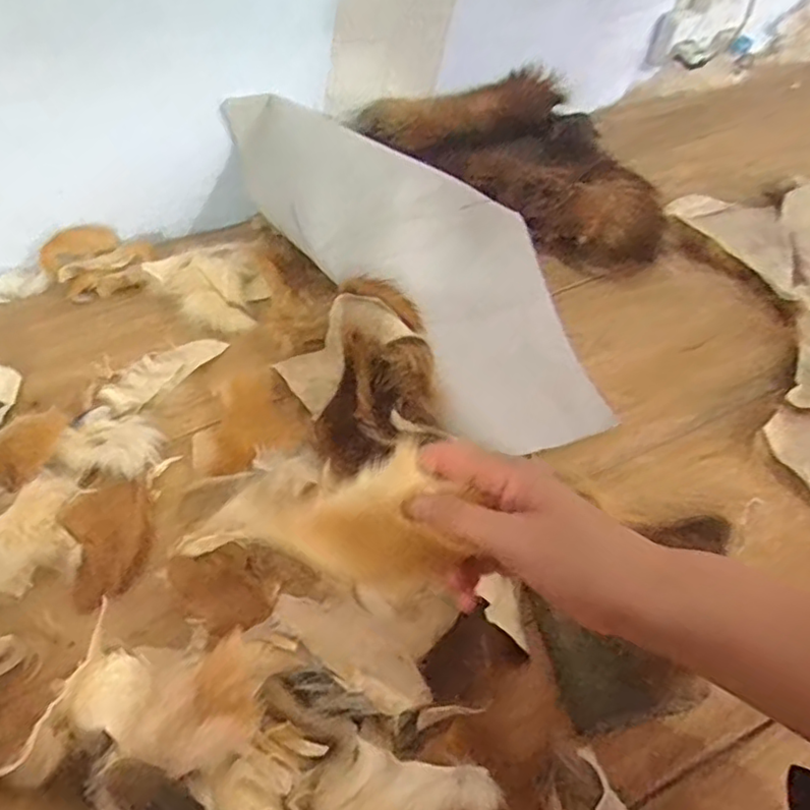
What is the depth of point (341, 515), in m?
0.358
